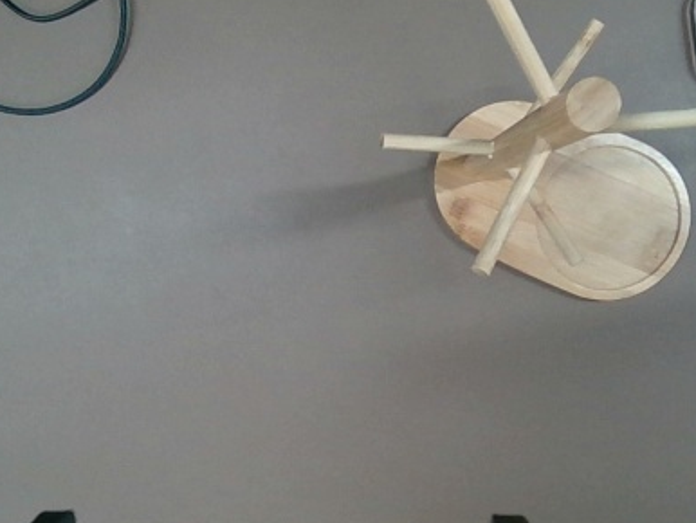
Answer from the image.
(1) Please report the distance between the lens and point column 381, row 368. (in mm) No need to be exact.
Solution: 604mm
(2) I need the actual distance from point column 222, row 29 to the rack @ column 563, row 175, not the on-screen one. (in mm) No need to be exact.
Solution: 310mm
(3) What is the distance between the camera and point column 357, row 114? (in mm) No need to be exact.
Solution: 596mm
